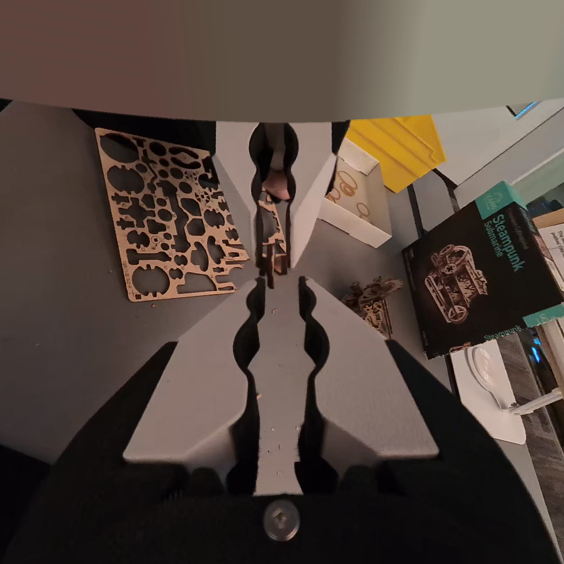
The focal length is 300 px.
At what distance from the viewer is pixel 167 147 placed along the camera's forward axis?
0.323 meters

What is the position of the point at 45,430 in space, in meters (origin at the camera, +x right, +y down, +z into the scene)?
(-0.147, 0.093, 0.182)

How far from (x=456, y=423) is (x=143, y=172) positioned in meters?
0.315

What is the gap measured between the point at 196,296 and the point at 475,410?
429 mm

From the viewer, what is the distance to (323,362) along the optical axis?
86mm

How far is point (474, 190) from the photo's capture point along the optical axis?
3164mm

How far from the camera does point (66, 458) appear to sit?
0.060 meters

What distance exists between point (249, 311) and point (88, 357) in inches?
6.75

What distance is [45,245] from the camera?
0.237 metres

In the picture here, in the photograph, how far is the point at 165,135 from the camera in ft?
1.117

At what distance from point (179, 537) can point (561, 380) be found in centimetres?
45.1

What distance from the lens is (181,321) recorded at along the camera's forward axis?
26.4 cm

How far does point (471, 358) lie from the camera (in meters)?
0.479

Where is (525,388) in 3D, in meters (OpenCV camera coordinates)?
(1.794, 0.803, 2.145)

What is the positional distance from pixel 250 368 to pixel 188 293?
0.090 m

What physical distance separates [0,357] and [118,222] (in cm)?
13.2

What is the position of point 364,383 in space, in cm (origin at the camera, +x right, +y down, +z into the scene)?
(2.2, 2.8, 7.8)

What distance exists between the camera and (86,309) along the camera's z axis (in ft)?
0.753
